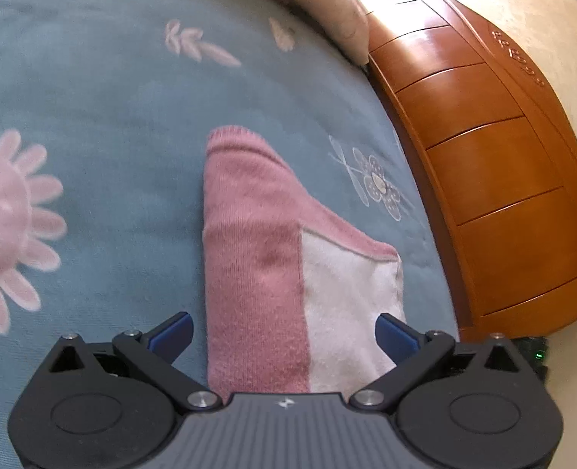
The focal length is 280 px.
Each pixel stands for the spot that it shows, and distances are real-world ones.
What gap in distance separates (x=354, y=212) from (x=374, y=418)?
359mm

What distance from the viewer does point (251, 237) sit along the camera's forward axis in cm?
17.3

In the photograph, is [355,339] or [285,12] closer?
[355,339]

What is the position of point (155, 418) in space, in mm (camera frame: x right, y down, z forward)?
(-29, 40, 47)

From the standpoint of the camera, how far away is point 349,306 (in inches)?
8.88

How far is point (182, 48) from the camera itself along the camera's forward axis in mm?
250

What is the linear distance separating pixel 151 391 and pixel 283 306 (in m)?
0.12

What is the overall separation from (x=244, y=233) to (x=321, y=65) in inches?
23.11

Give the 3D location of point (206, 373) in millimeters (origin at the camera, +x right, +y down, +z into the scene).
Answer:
(-52, 89, 159)

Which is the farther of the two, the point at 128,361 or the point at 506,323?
the point at 506,323

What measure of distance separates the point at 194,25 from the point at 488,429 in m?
0.43

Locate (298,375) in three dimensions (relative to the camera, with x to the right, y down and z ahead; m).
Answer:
(0.006, 0.087, 0.158)

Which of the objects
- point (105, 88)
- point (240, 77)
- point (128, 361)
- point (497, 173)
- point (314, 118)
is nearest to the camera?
point (128, 361)

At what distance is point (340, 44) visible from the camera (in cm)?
75.9

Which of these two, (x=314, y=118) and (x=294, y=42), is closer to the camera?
(x=314, y=118)

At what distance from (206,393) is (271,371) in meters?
0.10

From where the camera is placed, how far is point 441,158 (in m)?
0.73

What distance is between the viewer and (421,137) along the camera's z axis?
77.7cm

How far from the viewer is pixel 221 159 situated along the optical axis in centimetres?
19.2

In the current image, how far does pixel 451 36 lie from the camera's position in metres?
0.74

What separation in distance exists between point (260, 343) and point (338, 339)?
0.07 meters

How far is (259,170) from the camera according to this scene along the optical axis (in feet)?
0.65

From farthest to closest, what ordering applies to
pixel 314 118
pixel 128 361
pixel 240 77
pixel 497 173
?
pixel 497 173 → pixel 314 118 → pixel 240 77 → pixel 128 361
